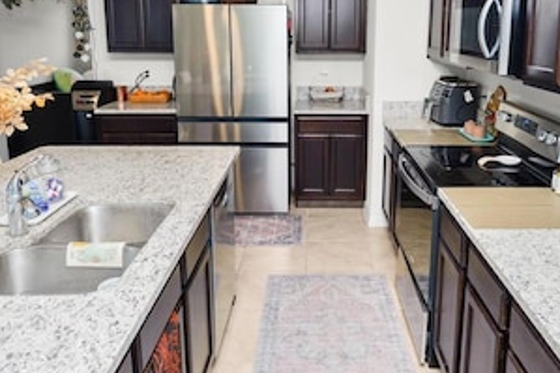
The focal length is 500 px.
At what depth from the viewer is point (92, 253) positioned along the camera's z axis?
5.45 feet

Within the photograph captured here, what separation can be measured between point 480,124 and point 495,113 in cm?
23

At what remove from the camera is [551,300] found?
1.28 m

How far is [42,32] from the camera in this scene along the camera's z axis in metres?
4.96

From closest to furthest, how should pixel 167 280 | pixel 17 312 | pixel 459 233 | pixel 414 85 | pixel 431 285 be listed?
pixel 17 312, pixel 167 280, pixel 459 233, pixel 431 285, pixel 414 85

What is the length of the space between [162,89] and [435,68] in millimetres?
2517

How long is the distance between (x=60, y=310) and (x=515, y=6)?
1849 mm

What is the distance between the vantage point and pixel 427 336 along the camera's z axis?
7.75ft

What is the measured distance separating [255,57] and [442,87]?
1465 millimetres

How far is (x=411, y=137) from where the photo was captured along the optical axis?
3033 millimetres

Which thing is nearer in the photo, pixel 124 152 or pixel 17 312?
pixel 17 312

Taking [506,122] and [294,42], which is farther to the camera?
[294,42]

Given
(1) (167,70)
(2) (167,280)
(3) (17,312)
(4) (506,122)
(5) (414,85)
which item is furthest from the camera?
(1) (167,70)

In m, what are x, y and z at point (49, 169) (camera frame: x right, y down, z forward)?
(-0.86, -0.08, 1.97)

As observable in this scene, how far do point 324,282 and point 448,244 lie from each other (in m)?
1.29

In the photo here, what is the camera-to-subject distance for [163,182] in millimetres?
2257

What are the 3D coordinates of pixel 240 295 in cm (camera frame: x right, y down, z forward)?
(-22, 61, 310)

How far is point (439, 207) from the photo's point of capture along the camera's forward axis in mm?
2104

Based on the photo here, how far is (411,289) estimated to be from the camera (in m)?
2.64

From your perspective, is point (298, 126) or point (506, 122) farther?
point (298, 126)

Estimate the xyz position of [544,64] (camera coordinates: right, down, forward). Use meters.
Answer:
(0.96, -0.44, 1.71)

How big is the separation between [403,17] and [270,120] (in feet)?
4.27

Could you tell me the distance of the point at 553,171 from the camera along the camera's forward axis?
7.24 feet
